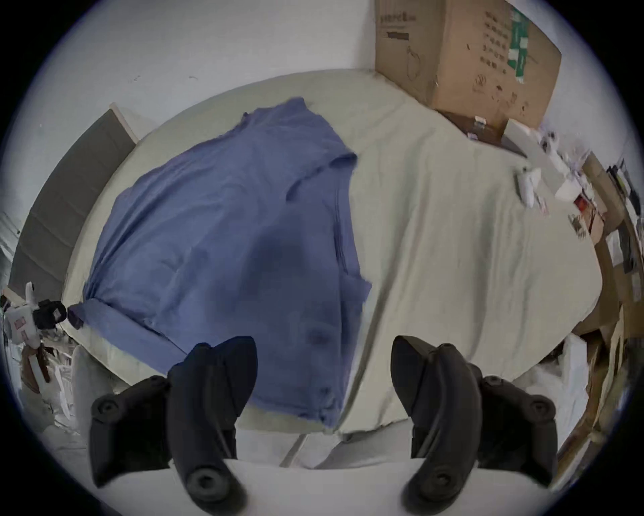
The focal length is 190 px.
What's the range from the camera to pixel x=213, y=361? 7.1 cm
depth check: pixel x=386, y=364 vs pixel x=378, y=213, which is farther Pixel x=378, y=213
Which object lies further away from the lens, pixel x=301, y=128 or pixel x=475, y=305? Pixel x=301, y=128
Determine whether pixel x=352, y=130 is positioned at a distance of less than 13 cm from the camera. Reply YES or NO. NO
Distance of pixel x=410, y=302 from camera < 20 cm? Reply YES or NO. YES
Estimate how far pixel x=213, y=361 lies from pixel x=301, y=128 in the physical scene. 39.0 cm
